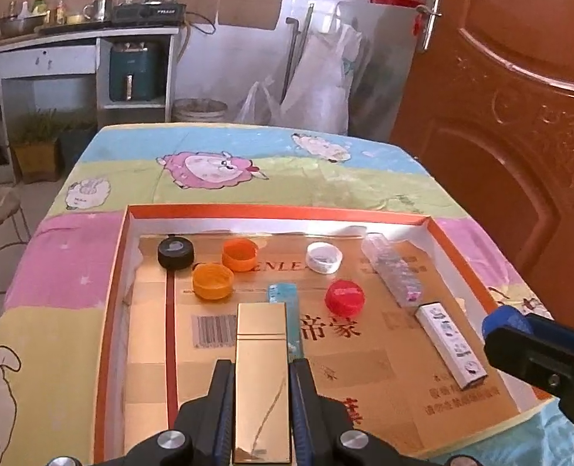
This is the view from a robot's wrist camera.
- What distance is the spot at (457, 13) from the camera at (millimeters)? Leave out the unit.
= 749
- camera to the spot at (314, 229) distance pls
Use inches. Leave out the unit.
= 13.4
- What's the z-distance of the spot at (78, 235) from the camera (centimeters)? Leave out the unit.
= 28.7
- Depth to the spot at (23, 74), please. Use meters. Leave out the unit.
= 1.171
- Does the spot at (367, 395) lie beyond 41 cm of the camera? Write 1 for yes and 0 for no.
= 0
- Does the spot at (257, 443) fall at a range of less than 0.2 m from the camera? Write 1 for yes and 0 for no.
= 1
